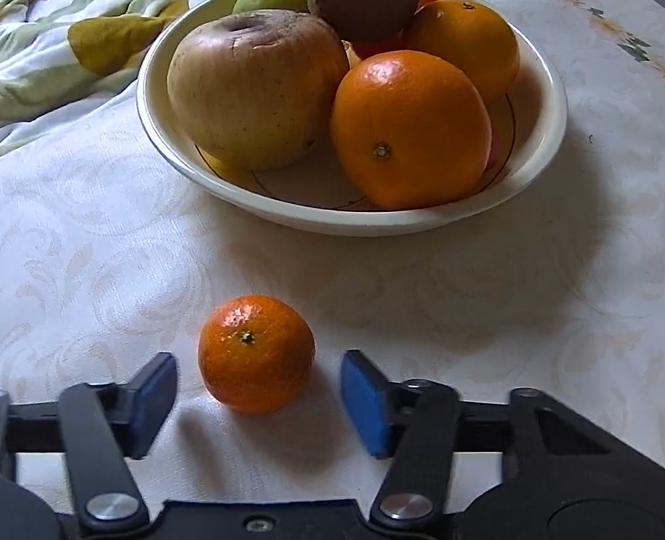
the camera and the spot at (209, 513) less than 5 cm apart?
no
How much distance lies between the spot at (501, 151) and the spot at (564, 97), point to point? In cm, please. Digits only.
3.9
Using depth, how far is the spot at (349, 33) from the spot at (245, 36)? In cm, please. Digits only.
4.9
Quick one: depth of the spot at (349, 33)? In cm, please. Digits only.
18.8
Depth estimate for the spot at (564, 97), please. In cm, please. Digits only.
19.5
